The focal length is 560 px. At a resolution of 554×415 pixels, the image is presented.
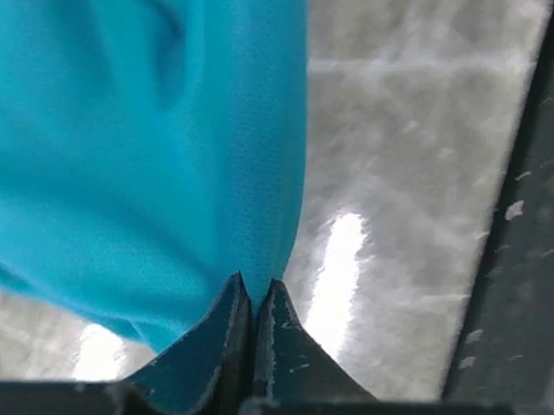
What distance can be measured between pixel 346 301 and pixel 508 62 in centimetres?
10.7

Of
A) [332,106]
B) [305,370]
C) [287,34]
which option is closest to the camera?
[305,370]

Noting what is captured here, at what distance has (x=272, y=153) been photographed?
0.558ft

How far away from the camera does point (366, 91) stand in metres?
0.202

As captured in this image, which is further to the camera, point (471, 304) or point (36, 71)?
point (471, 304)

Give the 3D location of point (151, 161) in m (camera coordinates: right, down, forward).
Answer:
(-0.044, -0.016, 0.195)

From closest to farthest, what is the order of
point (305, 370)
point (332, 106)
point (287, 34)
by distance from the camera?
1. point (305, 370)
2. point (287, 34)
3. point (332, 106)

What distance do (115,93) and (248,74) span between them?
0.054 metres

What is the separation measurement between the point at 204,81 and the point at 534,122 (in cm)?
12.3

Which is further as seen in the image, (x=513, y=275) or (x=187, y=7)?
(x=513, y=275)

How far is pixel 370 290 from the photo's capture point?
0.697 feet

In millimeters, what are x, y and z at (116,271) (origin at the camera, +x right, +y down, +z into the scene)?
(-56, 22, 193)

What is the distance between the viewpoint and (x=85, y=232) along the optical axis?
19.3cm

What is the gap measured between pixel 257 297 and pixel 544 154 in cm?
13.8

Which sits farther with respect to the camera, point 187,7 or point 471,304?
point 471,304

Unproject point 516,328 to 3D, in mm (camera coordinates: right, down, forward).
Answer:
(95, 48, 216)

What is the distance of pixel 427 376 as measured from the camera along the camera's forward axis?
219 millimetres

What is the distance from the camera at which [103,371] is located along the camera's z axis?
21.1 centimetres

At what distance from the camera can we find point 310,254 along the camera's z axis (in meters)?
0.209

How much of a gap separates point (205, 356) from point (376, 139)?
0.134 meters

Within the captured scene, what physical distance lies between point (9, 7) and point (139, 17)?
0.043 meters

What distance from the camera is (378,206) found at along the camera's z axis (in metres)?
0.208

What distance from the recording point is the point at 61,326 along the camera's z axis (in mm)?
208
